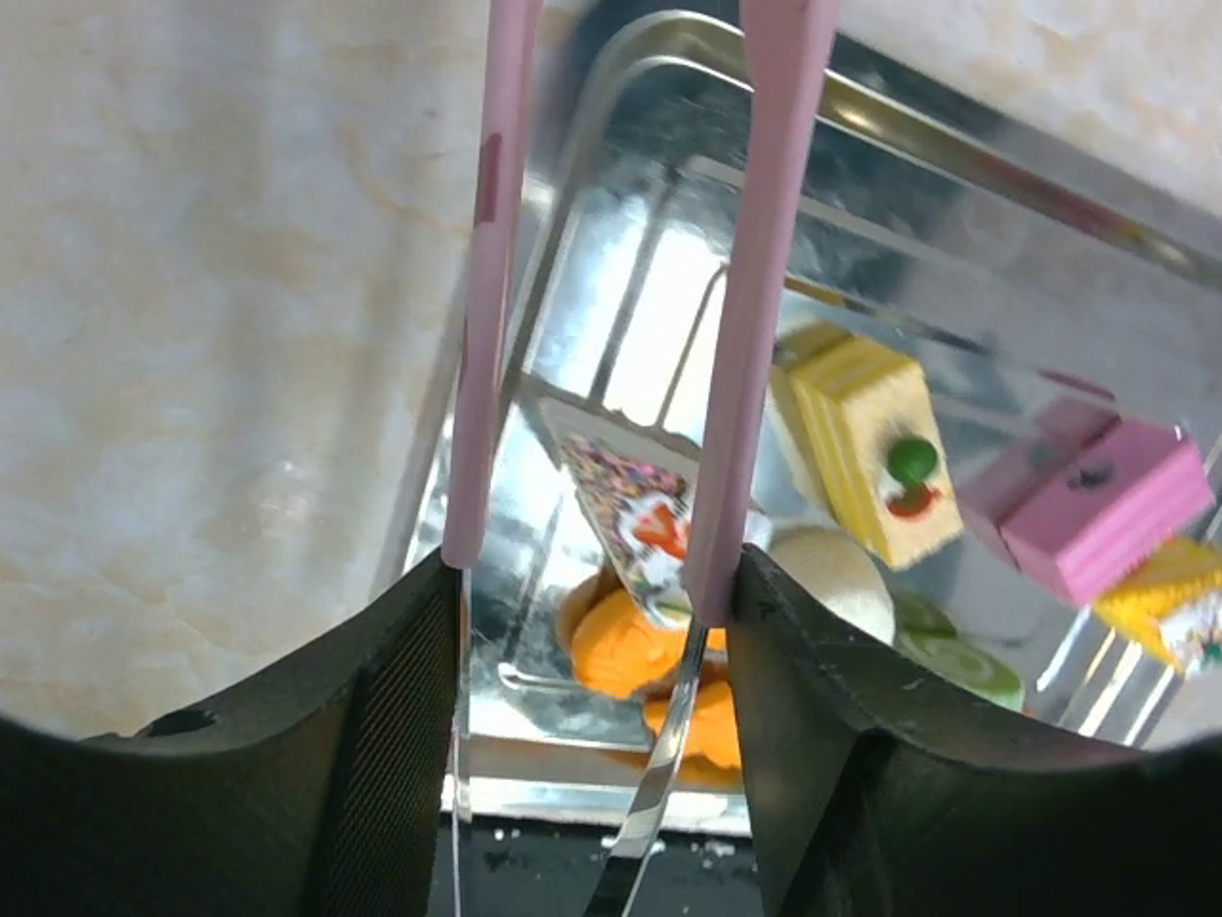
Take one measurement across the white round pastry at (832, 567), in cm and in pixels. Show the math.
True size ≈ 4.6 cm
Endpoints: (792, 530), (894, 625)
Size in pixels = √((894 − 792)² + (625 − 530)²) = 139 px
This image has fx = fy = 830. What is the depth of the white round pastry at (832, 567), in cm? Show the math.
Depth = focal length × true size ÷ size in pixels = 830 × 4.6 ÷ 139 = 27.5 cm
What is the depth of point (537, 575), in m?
0.27
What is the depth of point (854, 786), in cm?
7.4
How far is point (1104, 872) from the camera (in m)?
0.04
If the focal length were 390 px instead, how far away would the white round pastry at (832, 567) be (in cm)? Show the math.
Depth = focal length × true size ÷ size in pixels = 390 × 4.6 ÷ 139 = 12.9 cm
